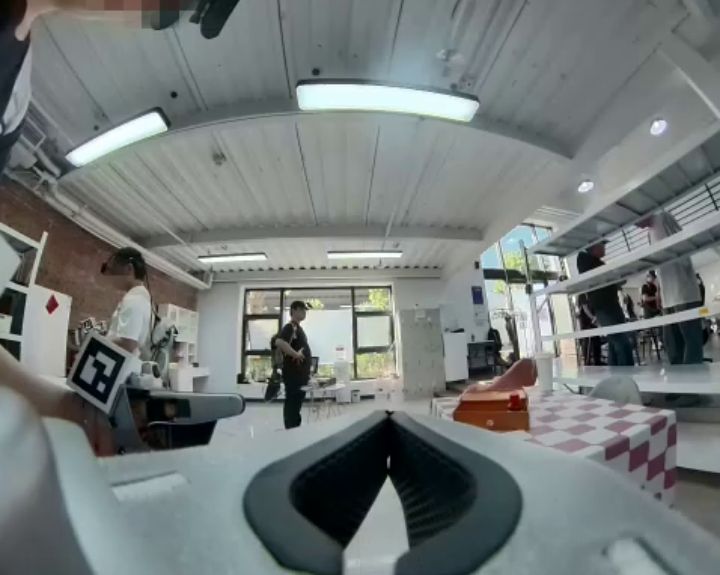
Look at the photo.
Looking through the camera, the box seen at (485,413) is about 0.55 m away.
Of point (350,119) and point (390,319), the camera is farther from point (390,319).
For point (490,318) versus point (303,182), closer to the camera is point (303,182).
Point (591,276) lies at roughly 1.16 m from the camera.
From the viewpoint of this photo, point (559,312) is 5.41 m away.
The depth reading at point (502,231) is 2.97 m.
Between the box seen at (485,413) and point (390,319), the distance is 4.71 m.
